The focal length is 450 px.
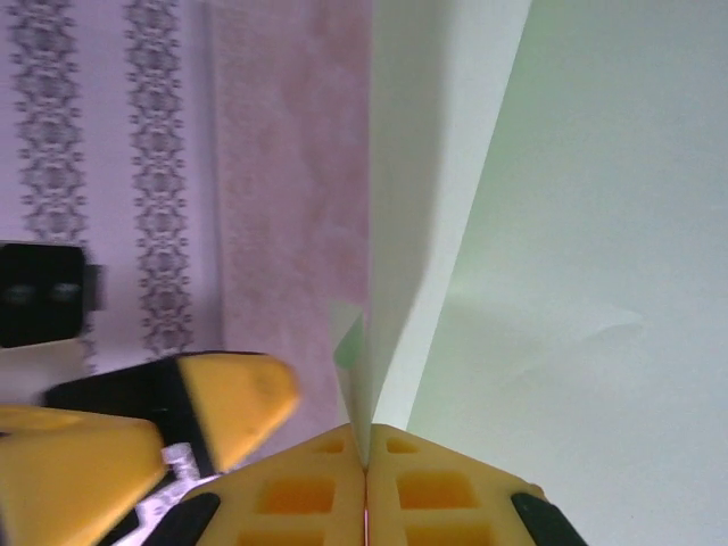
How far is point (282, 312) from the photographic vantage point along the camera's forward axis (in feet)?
1.48

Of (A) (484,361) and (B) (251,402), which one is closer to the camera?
(B) (251,402)

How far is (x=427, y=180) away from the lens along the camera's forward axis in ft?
0.81

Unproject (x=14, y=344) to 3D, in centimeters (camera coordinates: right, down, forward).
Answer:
(-13.9, 2.6, 17.6)

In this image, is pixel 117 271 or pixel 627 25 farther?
pixel 117 271

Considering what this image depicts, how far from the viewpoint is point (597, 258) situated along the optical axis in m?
0.17

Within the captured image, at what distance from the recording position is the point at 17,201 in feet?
1.91

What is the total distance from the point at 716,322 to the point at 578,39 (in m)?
0.11

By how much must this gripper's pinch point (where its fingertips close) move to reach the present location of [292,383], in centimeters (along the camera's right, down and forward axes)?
(-3.2, 1.2, 10.6)

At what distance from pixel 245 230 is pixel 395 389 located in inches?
13.28

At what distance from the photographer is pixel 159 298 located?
2.223 feet

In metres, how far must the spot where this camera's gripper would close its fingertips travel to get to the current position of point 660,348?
0.12

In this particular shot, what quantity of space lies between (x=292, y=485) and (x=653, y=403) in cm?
13.9

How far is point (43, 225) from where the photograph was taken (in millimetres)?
599

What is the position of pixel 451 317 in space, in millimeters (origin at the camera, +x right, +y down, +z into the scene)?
(47, 22, 241)

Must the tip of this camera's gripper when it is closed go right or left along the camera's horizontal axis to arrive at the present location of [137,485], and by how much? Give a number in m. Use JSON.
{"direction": "left", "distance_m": 0.063}

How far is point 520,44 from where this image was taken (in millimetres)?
189

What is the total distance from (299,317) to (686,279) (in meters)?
0.32

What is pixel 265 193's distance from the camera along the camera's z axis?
477 mm

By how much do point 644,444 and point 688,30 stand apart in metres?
0.14

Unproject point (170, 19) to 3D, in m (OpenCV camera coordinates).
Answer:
(-0.291, -0.386, 0.662)

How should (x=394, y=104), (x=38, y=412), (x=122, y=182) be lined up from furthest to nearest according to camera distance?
(x=122, y=182) → (x=394, y=104) → (x=38, y=412)

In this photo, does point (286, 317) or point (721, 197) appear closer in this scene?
point (721, 197)

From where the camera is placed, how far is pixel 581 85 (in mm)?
168

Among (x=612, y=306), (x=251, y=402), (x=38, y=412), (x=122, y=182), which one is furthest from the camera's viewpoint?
(x=122, y=182)

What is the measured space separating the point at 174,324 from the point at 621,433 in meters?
0.66

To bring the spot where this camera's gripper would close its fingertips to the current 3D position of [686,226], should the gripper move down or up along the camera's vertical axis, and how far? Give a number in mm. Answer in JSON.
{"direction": "up", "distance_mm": 52}
